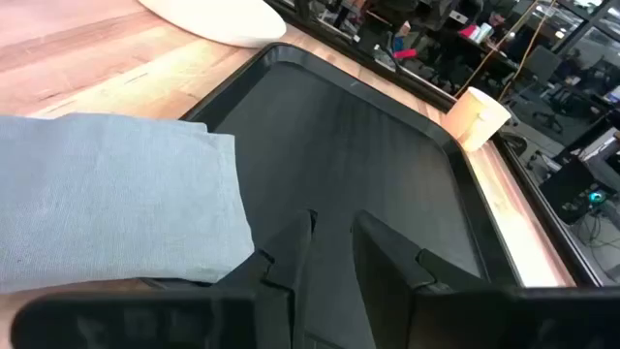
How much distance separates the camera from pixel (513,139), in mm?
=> About 683 mm
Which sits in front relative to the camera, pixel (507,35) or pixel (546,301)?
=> Pixel (546,301)
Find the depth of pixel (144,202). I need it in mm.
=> About 194 mm
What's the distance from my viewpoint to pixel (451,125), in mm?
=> About 569 mm
